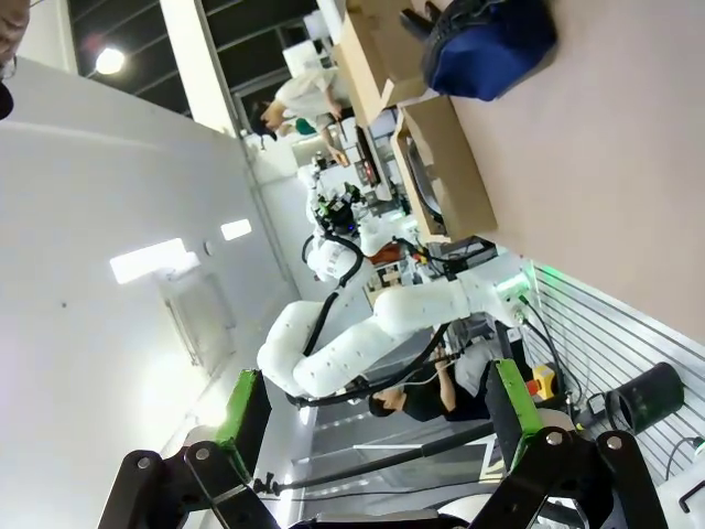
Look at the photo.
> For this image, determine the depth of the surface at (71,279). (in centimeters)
About 179 centimeters from the camera.
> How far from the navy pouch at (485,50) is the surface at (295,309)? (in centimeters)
Roughly 95 centimeters.
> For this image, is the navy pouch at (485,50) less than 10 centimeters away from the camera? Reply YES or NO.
NO
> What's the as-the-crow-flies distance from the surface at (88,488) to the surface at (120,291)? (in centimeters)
Roughly 122 centimeters in a straight line.
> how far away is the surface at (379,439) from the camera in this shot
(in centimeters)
412 centimeters.
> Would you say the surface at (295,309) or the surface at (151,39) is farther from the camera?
The surface at (151,39) is further away.
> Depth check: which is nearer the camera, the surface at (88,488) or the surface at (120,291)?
Going with the surface at (88,488).
